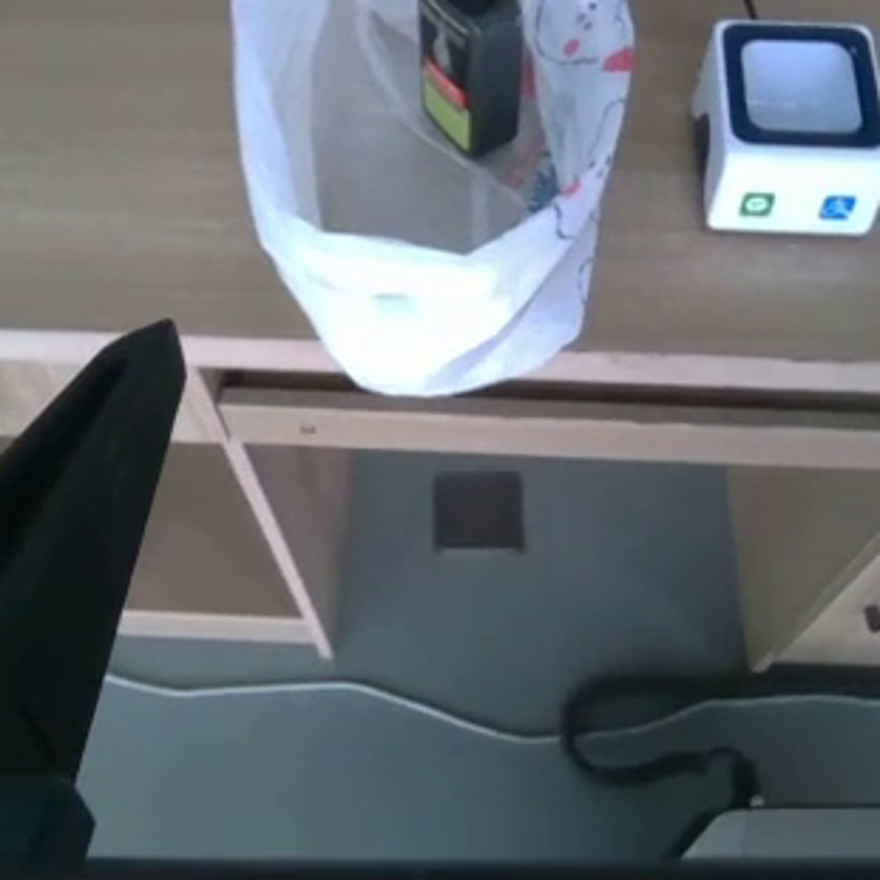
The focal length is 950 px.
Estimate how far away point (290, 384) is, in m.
0.62
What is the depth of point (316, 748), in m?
1.09
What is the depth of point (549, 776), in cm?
106.7
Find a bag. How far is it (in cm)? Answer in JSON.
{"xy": [441, 310], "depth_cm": 43.7}
